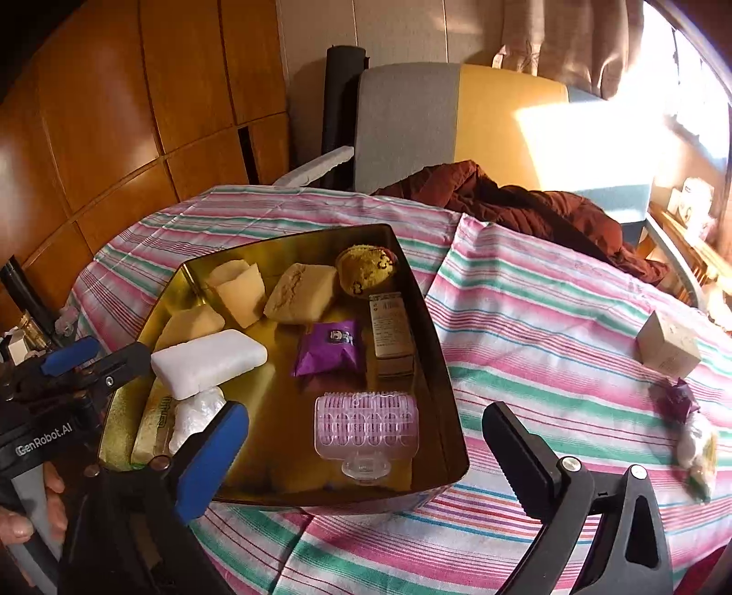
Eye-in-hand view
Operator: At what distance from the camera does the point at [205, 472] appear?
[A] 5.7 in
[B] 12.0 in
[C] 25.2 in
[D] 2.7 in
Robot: [D]
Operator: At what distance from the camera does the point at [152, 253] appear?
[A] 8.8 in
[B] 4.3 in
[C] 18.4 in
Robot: [C]
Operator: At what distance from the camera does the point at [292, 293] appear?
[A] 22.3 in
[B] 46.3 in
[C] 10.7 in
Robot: [C]
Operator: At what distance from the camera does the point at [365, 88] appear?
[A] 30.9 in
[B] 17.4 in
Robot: [A]
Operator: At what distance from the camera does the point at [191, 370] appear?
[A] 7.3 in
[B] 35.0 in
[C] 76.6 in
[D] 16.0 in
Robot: [A]
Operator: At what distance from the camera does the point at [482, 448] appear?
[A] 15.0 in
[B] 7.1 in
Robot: [B]
